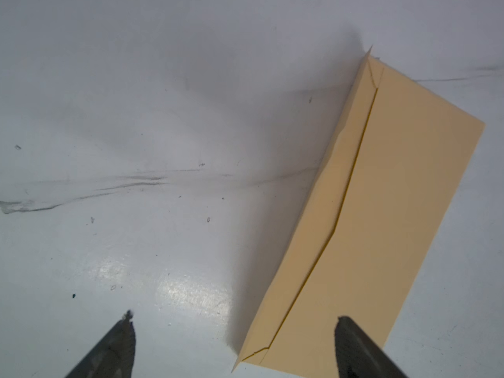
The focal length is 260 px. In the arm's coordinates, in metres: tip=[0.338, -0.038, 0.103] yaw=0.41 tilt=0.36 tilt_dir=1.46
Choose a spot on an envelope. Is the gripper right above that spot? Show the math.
Envelope: pixel (403, 143)
Spot straight below the gripper: (197, 236)
Error right in the picture ≈ 0.151 m
Error up in the picture ≈ 0.057 m
Picture right, in the arm's axes = (cos(yaw), sin(yaw)) = (cos(0.41), sin(0.41)) = (0.917, 0.399)
Picture up, in the arm's axes = (-sin(yaw), cos(yaw)) = (-0.399, 0.917)
Move = error right × picture right + error up × picture up = 0.151 × (0.917, 0.399) + 0.057 × (-0.399, 0.917) = (0.116, 0.113) m
Goal = tip + move = (0.338, -0.038) + (0.116, 0.113) = (0.454, 0.075) m
Length of the move = √(0.116² + 0.113²) = 0.162 m
Lined up (within 0.02 m)? 0.162 ≥ 0.02, so no
